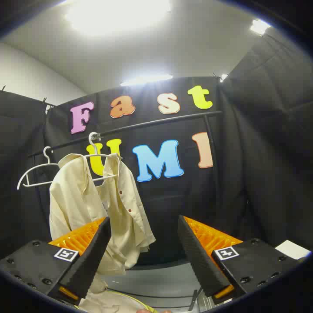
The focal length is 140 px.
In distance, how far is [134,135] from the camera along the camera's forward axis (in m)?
1.080

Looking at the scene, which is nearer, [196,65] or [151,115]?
[151,115]

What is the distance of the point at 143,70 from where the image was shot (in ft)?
7.989

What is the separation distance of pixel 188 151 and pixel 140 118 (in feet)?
1.601

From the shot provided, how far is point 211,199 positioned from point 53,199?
103.1cm

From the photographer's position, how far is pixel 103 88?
9.413 ft

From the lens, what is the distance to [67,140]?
3.703 ft

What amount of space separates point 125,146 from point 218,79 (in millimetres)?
1226

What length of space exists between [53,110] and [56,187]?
1.325 m

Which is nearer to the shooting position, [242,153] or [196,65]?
[242,153]

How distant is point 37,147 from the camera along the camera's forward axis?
0.999 meters

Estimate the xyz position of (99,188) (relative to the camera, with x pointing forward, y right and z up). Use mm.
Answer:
(487, -219, -139)

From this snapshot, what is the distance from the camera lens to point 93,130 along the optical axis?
1.109 metres

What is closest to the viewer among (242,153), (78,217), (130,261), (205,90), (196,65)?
(78,217)

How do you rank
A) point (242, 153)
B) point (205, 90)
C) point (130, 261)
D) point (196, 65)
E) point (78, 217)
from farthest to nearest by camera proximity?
point (196, 65) > point (205, 90) > point (242, 153) > point (130, 261) > point (78, 217)

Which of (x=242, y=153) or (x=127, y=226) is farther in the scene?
(x=242, y=153)

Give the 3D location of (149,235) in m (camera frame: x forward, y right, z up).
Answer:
(0.669, -0.031, -0.505)

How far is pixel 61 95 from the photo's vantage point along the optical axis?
1.955 meters

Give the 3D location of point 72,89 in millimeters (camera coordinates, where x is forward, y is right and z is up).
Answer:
(2270, -1773, 1685)

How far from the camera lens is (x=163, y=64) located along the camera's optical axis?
7.501 ft

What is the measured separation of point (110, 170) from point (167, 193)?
1.947 ft

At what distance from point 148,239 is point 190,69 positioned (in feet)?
11.012

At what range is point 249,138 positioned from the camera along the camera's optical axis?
0.881 m
